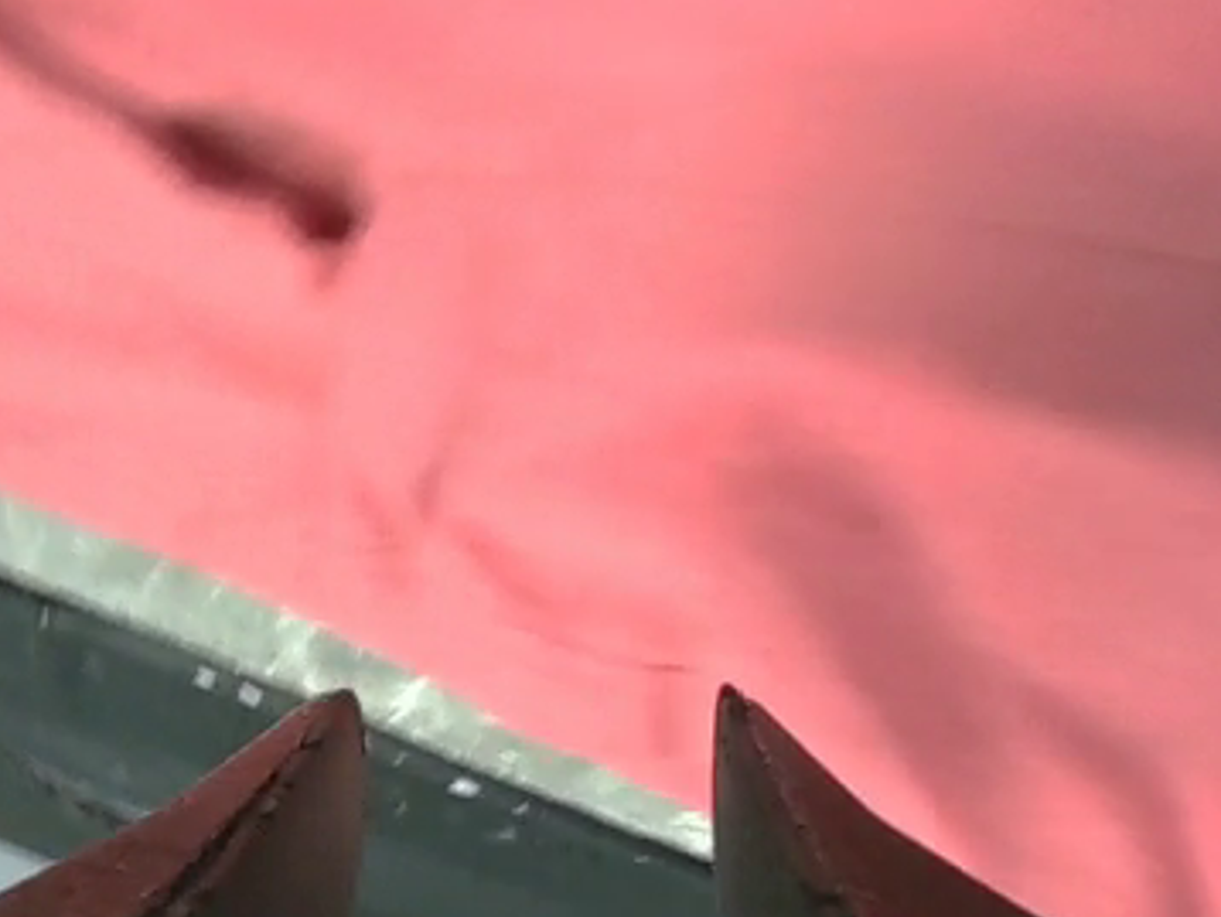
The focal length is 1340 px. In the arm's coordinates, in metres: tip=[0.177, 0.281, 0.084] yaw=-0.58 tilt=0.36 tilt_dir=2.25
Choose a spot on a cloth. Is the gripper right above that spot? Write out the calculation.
Cloth: at (997, 260)
Where the gripper would land: (710, 368)
Gap right in the picture ≈ 0.037 m
Gap up in the picture ≈ 0.024 m
Picture right, in the arm's axes = (cos(yaw), sin(yaw)) = (cos(-0.58), sin(-0.58)) = (0.836, -0.548)
Picture up, in the arm's axes = (-sin(yaw), cos(yaw)) = (0.548, 0.836)
Move = gap right × picture right + gap up × picture up = 0.037 × (0.836, -0.548) + 0.024 × (0.548, 0.836) = (0.044, 0.000) m
New position = tip + move = (0.177, 0.281) + (0.044, 0.000) = (0.221, 0.281) m
Distance to move = √(0.044² + 0.000²) = 0.044 m
Lined up (within 0.02 m)? 0.044 ≥ 0.02, so no
